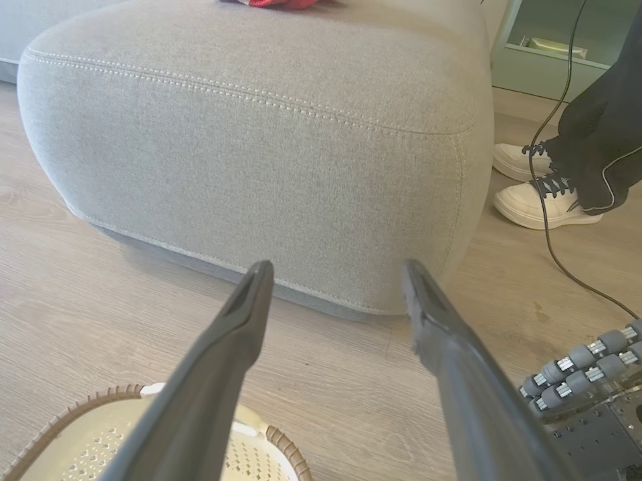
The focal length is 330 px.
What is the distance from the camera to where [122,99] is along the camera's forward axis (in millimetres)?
338

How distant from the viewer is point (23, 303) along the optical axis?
0.525 m

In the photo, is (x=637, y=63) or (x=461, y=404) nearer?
(x=461, y=404)

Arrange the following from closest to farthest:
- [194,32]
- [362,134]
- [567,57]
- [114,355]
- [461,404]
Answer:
1. [461,404]
2. [362,134]
3. [194,32]
4. [114,355]
5. [567,57]

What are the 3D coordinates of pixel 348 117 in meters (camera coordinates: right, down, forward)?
(0.024, -0.107, 0.283)

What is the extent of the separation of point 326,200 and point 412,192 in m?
0.080

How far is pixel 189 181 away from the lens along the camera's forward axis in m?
0.363

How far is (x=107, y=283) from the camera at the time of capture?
1.837 feet

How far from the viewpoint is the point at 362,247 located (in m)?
0.334

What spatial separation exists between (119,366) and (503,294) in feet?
2.037

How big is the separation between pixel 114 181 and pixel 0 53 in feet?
3.020

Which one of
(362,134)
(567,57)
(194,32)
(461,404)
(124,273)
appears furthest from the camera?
(567,57)

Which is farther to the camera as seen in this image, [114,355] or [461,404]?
[114,355]

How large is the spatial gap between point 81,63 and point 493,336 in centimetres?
65.3

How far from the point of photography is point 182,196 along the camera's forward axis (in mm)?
380

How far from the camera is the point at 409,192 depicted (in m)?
0.290

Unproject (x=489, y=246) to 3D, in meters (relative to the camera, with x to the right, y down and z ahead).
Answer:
(0.354, 0.014, 0.671)

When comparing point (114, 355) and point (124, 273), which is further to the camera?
point (124, 273)

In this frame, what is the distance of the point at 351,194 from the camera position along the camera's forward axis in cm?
30.1

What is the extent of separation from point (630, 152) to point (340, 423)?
0.700 m

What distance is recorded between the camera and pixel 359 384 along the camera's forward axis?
0.459m

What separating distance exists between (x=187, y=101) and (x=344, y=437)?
0.418m

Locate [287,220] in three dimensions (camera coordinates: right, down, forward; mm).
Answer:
(-35, -21, 346)
